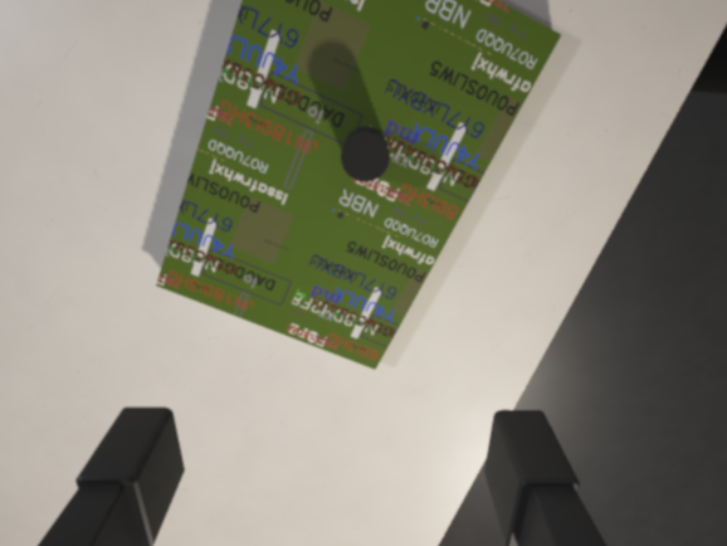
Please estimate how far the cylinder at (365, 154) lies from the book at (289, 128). about 5.3 cm
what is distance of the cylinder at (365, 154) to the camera about 26.6 cm
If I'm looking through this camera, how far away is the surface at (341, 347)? about 34.6 cm
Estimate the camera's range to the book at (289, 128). about 28.6 cm
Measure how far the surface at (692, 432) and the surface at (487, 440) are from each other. about 118.4 cm
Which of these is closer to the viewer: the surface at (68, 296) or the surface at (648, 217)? the surface at (68, 296)
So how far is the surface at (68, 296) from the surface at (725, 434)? about 154.2 cm
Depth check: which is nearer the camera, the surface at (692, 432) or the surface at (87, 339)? the surface at (87, 339)
